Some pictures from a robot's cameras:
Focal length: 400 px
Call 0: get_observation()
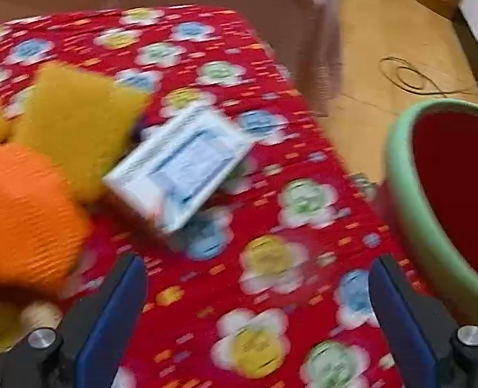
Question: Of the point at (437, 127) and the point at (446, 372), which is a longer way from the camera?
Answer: point at (437, 127)

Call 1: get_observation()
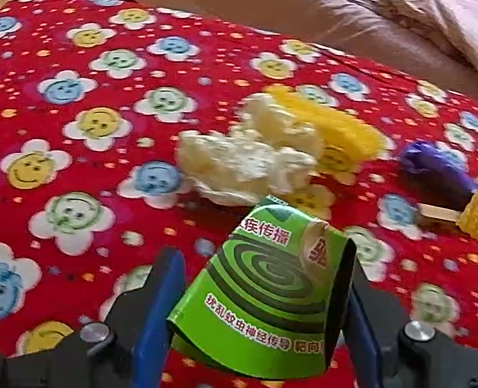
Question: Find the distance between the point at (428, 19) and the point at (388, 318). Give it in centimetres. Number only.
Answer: 89.3

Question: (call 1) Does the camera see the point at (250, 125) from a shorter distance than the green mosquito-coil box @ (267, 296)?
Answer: No

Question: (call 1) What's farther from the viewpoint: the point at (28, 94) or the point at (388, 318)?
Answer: point at (28, 94)

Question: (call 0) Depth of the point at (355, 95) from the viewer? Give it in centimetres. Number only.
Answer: 132.5

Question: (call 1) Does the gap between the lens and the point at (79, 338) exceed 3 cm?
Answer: Yes

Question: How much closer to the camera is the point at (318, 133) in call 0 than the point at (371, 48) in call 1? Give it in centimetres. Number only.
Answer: 53.3

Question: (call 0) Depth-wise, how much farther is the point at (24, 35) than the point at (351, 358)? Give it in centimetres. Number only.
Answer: 12.4

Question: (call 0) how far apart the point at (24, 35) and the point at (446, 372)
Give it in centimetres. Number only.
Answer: 40.5

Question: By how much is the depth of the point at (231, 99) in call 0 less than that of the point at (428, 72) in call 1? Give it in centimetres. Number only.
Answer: 48.2

